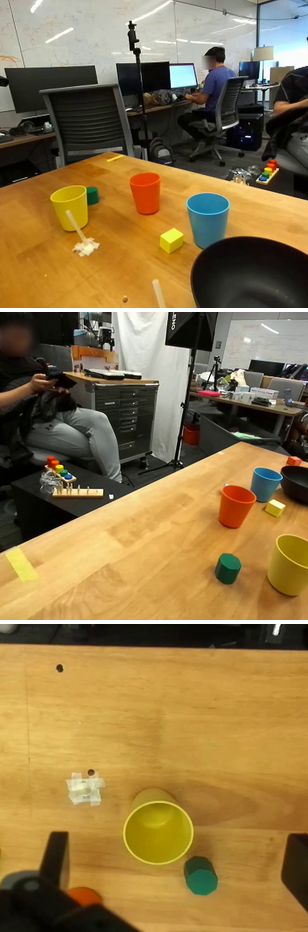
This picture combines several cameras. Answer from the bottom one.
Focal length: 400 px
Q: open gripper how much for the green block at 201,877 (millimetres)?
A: Approx. 39 millimetres
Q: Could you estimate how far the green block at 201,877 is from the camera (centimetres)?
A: Approx. 51.1 centimetres
